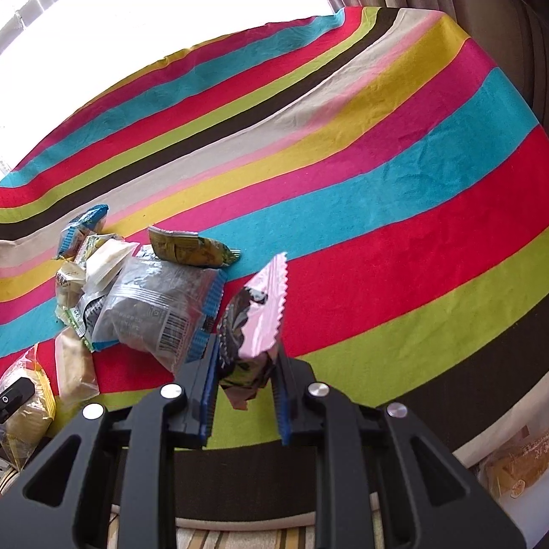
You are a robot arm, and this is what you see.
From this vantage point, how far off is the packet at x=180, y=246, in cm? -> 16.5 cm
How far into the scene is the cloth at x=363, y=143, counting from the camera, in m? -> 0.216 m
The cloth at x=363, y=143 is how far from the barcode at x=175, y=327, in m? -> 0.237 m
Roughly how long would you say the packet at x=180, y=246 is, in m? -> 0.068 m
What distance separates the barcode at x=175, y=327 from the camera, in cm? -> 15.2 cm
